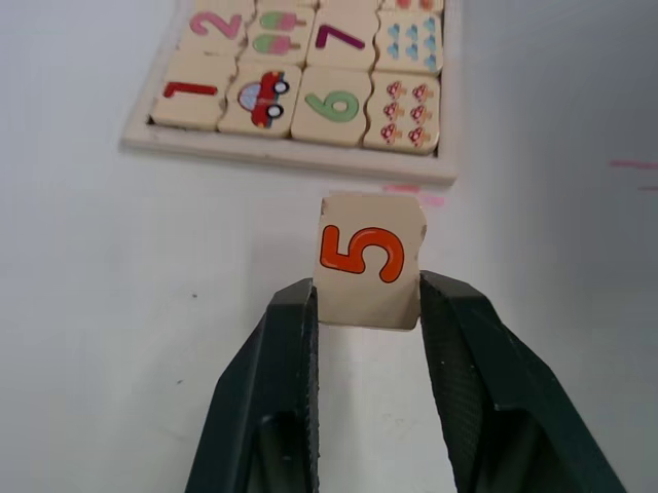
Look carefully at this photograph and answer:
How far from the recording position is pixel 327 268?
100mm

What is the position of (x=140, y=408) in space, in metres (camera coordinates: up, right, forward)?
(-0.048, -0.056, 0.118)

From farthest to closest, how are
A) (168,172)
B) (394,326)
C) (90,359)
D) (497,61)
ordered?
(497,61), (168,172), (90,359), (394,326)

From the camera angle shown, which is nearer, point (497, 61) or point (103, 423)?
point (103, 423)

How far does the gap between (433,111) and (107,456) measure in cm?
15.9

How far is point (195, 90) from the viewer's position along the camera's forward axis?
0.158 meters

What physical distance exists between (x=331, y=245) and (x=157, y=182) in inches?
3.21

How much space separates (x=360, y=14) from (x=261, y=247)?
11.5cm

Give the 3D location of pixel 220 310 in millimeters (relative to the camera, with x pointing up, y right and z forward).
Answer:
(-21, -35, 130)

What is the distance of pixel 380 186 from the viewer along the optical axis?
0.148 m

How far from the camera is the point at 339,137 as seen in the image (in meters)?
0.151

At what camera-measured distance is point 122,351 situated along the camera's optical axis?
0.124 metres

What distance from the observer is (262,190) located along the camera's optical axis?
0.480 ft

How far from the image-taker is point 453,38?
0.577 ft

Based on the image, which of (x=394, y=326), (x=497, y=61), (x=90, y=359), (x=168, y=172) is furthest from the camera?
(x=497, y=61)

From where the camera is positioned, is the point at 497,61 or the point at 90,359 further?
the point at 497,61

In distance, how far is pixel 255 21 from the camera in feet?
0.568

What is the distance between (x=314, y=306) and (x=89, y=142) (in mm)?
121

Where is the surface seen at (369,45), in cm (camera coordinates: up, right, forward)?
(8.4, 1.7, 16.9)

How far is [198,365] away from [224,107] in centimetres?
9.5

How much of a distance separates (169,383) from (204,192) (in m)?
0.066

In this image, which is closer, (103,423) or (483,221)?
(103,423)

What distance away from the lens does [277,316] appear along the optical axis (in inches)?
3.02
